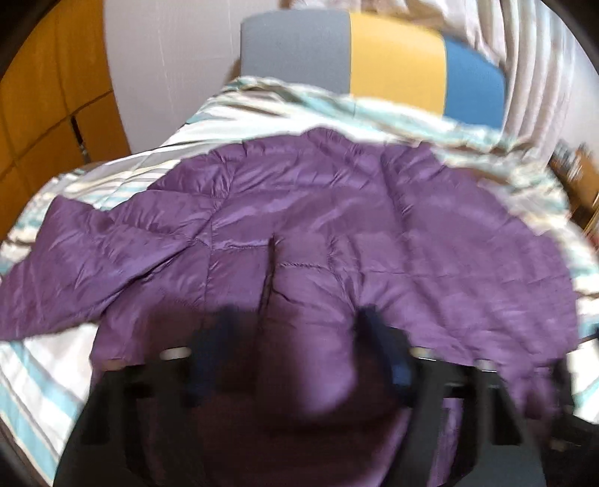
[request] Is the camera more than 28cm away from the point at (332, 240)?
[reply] no
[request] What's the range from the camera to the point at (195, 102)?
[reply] It's 97.9cm away.
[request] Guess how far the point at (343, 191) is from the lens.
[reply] 22.0cm from the camera.
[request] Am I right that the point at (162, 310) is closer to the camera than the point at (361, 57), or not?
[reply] yes
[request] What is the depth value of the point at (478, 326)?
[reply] It's 13.3cm away.
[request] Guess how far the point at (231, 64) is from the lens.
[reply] Around 82.3cm.
